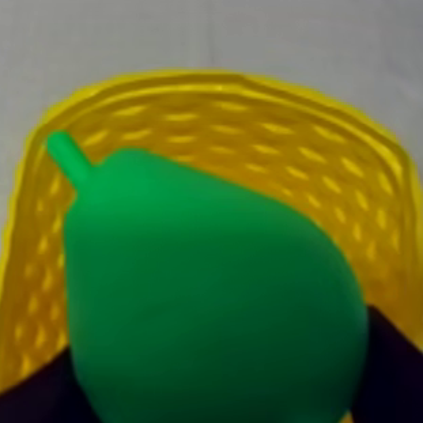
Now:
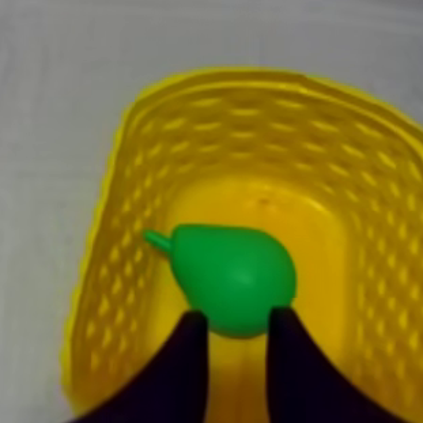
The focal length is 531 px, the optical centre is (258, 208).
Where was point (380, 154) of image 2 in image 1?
[344, 160]
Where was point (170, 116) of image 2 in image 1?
[90, 130]
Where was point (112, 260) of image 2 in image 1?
[31, 310]
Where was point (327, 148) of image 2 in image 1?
[281, 151]
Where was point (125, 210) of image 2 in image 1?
[43, 248]
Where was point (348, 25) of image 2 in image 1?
out of view
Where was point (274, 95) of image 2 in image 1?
[212, 98]
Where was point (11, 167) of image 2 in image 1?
out of view
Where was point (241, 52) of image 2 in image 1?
[188, 27]
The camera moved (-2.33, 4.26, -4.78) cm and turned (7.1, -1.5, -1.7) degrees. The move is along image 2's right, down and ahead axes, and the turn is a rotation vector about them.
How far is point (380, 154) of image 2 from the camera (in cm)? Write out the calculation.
In image 1: (344, 160)
Lens distortion: small
Without the rotation = (344, 160) rotated by (-7.1, 1.5, 1.7) degrees = (358, 229)
Disparity in y = 229 - 154 = 75 px
Pixels from centre = 229 - 208 = 21 px
Depth = (focal length × move down - pixels from centre × move ahead) / disparity = (531 × 4.26 - 21 × (-4.78)) / 75 = (2262.06 - (-100.38)) / 75 = 2362.44 / 75 = 31.5 cm
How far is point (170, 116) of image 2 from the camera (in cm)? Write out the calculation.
In image 1: (90, 130)
Lens distortion: too large to triangulate
Depth ≈ 29.4 cm
